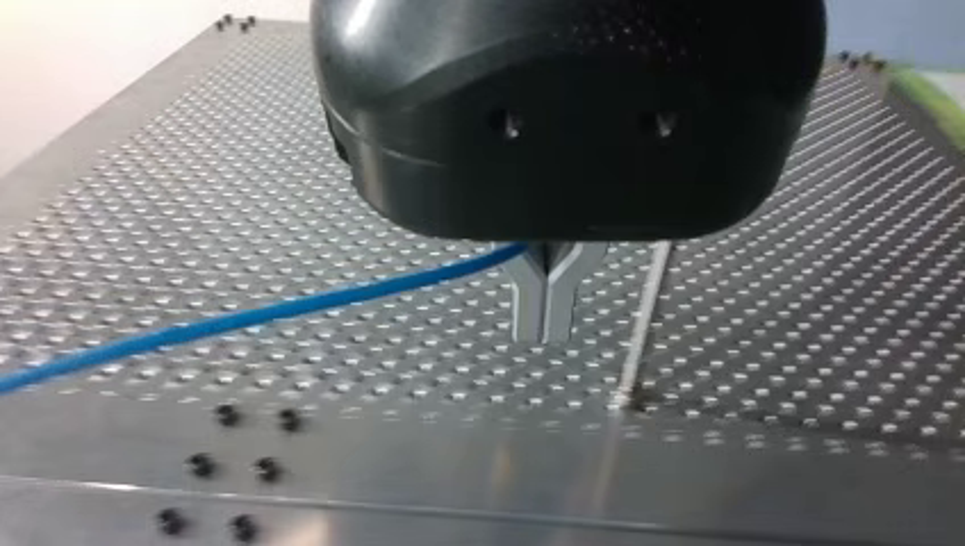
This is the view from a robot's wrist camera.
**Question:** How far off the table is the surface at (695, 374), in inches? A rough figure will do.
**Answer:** 0 inches

